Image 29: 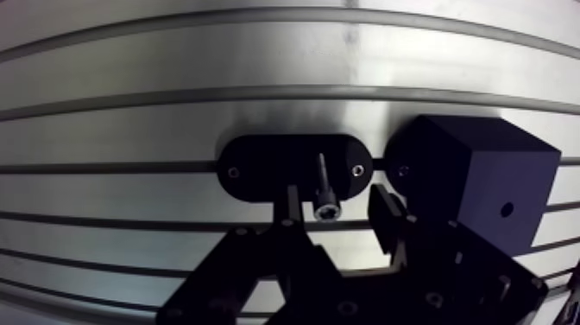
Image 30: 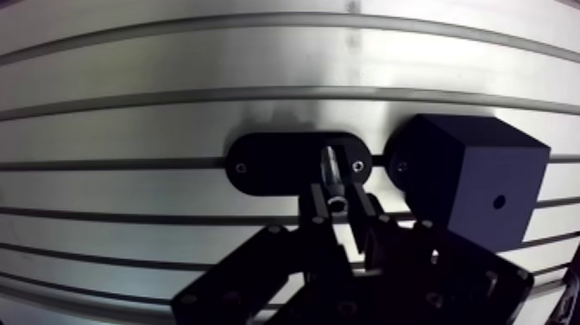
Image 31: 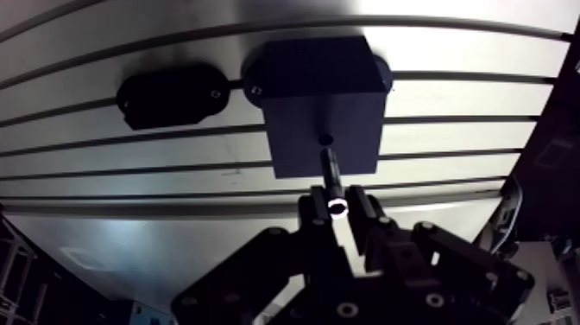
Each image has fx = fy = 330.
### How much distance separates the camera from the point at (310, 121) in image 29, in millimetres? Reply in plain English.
About 215 millimeters.

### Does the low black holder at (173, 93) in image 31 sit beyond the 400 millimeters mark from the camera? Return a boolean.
False

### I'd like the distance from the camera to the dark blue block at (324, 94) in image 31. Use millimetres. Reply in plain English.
Approximately 186 millimeters.

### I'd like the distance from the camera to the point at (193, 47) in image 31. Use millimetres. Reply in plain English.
Somewhere near 239 millimeters.

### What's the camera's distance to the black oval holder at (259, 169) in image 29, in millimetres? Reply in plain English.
Close to 215 millimeters.

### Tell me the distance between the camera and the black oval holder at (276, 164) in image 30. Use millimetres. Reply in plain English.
The camera is 226 millimeters from the black oval holder at (276, 164) in image 30.

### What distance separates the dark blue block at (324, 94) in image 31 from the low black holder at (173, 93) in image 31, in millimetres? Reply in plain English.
Approximately 131 millimeters.

